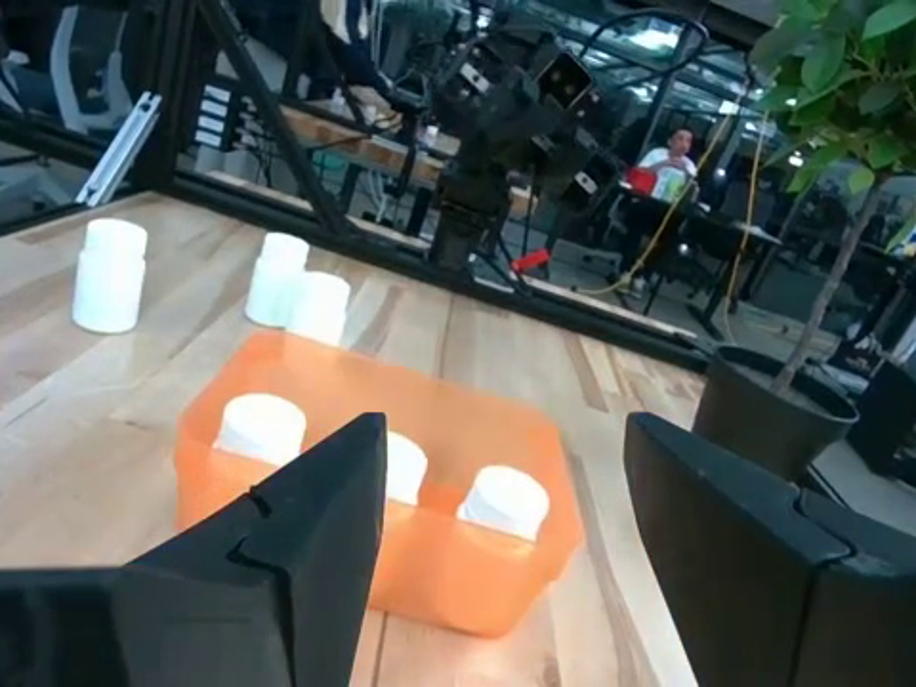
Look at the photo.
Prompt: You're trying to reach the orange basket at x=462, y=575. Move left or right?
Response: Confirmed: left.

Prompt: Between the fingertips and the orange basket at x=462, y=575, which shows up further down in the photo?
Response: The orange basket at x=462, y=575 is further down in the photo.

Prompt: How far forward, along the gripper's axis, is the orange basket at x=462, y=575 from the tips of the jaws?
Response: The orange basket at x=462, y=575: 0.128 metres.

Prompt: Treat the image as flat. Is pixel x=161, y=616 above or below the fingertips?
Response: Pixel x=161, y=616 appears below the fingertips in the image.

